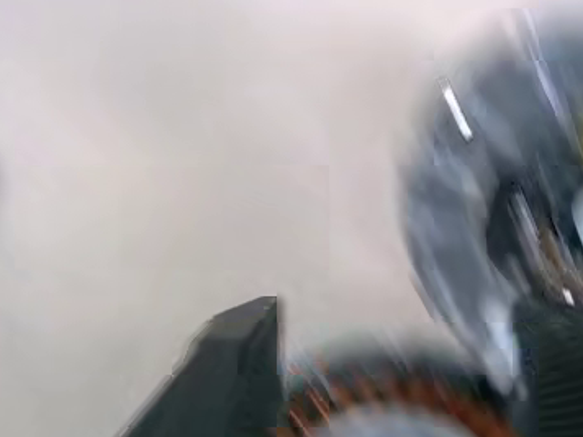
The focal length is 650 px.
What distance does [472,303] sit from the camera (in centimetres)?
15.3

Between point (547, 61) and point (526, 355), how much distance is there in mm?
56

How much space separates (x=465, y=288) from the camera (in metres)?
0.152

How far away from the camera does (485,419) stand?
158 mm

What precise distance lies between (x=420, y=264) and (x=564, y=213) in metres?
0.035

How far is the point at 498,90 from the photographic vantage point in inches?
5.04

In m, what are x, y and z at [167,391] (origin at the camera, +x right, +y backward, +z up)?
(-0.015, -0.076, -0.021)

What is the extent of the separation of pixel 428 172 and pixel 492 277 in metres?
0.030

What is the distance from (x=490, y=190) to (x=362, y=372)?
2.24 inches

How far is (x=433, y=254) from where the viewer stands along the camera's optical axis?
0.152 meters

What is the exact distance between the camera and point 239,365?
3.11 inches

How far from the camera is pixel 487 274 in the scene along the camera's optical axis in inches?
5.86

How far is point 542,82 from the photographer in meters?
0.123

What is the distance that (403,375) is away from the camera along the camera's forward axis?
16.3cm

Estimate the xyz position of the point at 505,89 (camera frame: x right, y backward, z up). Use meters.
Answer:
(0.043, -0.127, 0.026)

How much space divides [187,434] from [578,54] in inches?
3.83

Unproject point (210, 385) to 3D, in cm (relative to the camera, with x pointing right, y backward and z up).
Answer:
(-0.9, -7.6, -2.0)
